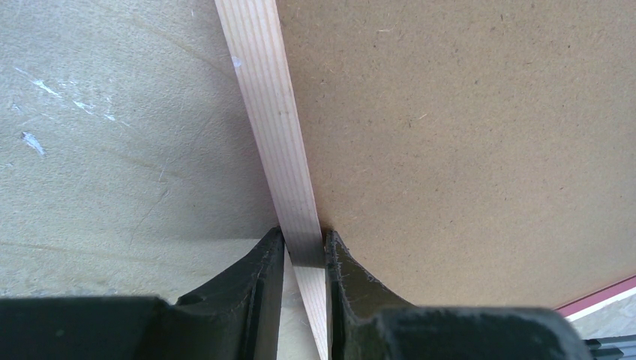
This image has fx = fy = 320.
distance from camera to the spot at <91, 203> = 11.6 cm.
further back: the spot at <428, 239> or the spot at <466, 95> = The spot at <428, 239>.
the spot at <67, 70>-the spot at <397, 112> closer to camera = The spot at <67, 70>.
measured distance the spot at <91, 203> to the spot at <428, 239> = 15.4 cm.
